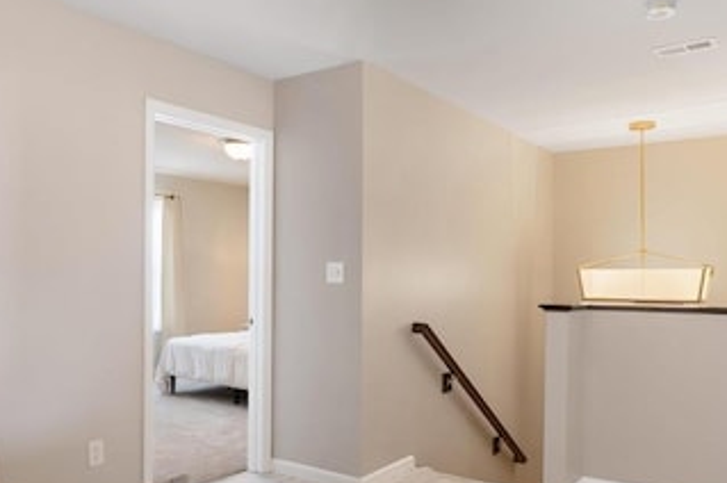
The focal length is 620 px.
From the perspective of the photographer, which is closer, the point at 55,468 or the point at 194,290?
the point at 55,468

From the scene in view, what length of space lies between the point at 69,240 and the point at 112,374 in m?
0.68

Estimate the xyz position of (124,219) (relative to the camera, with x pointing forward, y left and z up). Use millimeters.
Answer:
(3147, 1172, 97)

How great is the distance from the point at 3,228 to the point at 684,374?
10.7ft

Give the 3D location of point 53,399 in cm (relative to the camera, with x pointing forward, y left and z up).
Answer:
(283, 138, -72)

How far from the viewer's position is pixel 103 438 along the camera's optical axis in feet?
9.85

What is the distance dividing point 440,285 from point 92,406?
2.30 metres

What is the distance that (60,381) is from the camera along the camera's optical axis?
2.86m

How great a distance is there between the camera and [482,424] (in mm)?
4697

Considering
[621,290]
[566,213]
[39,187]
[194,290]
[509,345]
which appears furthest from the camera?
[194,290]

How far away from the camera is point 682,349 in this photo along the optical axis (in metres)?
3.13

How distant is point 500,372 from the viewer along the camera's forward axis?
16.7 ft

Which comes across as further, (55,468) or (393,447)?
(393,447)

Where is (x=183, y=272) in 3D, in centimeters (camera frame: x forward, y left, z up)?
(752, 212, -39)

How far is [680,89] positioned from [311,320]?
2.86 m

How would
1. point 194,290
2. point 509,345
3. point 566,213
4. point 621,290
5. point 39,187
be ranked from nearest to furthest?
point 39,187 < point 621,290 < point 509,345 < point 566,213 < point 194,290

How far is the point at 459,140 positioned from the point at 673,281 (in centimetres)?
189

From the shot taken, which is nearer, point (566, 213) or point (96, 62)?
point (96, 62)

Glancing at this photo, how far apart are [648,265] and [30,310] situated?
4984 millimetres

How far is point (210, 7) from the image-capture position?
2930mm

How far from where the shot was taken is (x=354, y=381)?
350cm

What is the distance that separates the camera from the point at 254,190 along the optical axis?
12.9 ft

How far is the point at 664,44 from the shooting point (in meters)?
3.31
